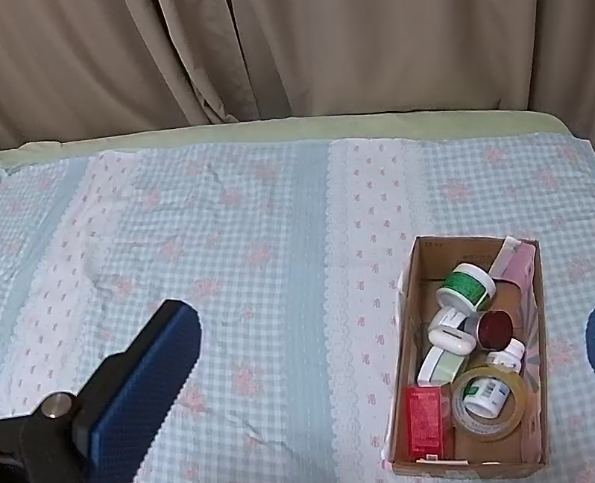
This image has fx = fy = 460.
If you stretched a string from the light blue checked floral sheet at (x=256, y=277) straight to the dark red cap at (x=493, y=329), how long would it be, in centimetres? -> That's roughly 39.0 centimetres.
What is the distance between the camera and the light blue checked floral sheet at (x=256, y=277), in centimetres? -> Approximately 77.5 centimetres.
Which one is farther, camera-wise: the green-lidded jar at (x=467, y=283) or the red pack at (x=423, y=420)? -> The green-lidded jar.
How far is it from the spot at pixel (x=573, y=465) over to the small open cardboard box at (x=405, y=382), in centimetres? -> Just about 26.1 centimetres.
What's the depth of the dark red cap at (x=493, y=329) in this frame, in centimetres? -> Somewhere near 57.2 centimetres.
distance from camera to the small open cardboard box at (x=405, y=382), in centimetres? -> Estimated at 53.2 centimetres.
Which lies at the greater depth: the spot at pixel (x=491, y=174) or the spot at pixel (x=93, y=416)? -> The spot at pixel (x=491, y=174) is the more distant one.
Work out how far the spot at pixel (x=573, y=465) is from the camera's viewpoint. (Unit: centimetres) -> I'd estimate 47.7 centimetres.
